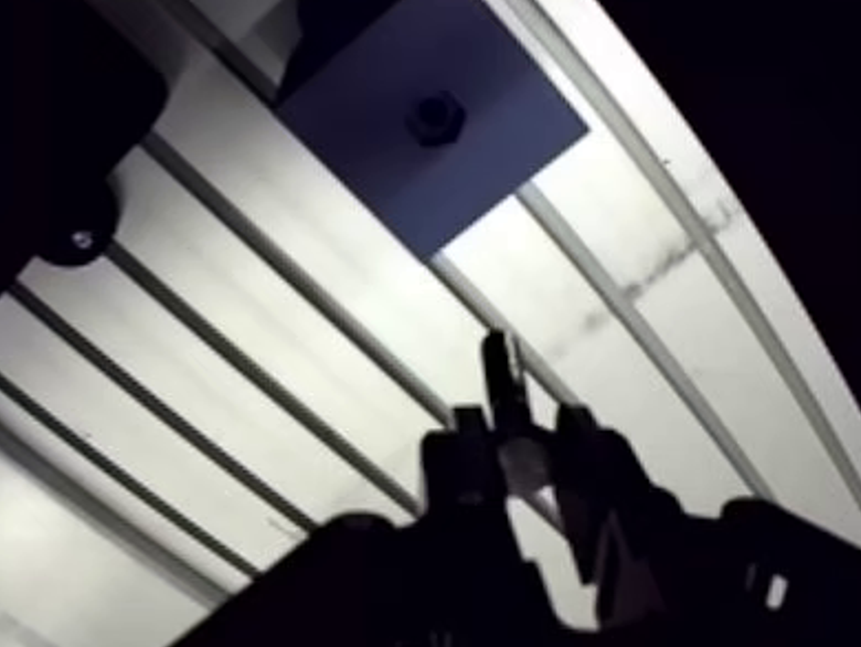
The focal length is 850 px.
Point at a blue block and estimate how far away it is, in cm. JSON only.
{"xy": [511, 151], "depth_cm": 27.0}
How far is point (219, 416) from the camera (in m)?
0.41
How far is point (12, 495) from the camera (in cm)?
42.3
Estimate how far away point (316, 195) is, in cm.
35.1
